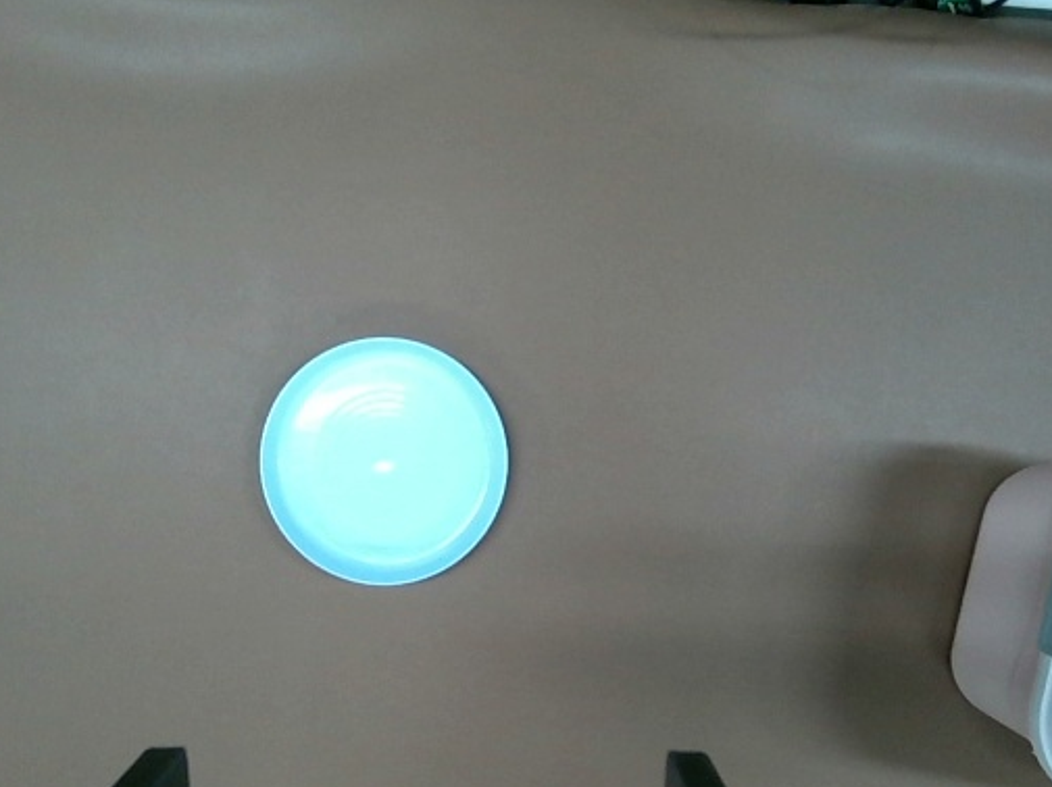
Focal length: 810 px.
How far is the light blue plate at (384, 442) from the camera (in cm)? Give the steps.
Real size ≈ 18.6 cm
Opposite edges: (384, 338), (384, 584)
Apparent size = 584 − 338 = 246 px
Distance = focal length × real size ÷ apparent size = 810 × 18.6 ÷ 246 = 61.2 cm
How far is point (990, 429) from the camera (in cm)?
62.3
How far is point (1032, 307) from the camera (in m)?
0.618
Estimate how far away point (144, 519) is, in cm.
62.7
